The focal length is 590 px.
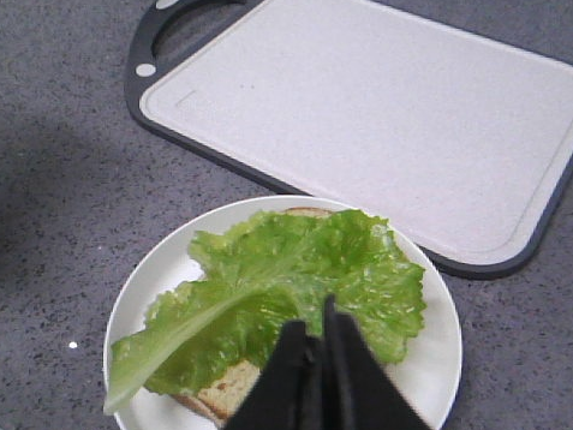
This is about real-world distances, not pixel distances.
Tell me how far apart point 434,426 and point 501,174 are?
193 mm

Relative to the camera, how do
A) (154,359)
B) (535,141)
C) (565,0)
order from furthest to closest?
1. (565,0)
2. (535,141)
3. (154,359)

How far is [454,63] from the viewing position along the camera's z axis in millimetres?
485

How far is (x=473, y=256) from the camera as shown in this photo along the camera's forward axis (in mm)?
354

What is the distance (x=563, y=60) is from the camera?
1.627 ft

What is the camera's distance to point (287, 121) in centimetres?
44.0

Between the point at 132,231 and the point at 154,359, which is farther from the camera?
the point at 132,231

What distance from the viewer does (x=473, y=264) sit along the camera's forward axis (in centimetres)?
35.0

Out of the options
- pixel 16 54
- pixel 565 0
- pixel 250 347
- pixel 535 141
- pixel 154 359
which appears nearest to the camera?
pixel 154 359

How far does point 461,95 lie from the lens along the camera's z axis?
0.457 m

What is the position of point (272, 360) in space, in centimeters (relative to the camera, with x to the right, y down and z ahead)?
(-0.2, 2.3, 9.6)

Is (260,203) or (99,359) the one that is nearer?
(99,359)

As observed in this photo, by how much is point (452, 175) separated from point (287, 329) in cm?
31.6

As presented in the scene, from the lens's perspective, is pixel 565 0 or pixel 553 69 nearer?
pixel 553 69

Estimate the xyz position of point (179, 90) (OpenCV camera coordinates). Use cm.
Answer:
(-8.4, -9.8, 46.7)

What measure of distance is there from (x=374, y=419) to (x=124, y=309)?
0.264m

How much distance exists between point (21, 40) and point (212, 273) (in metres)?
0.342

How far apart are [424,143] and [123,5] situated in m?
0.325

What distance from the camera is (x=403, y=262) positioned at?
304 mm

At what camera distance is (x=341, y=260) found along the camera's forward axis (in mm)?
312

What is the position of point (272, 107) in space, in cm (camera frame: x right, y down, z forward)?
(-1.1, -8.2, 45.2)

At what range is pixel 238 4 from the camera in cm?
55.9
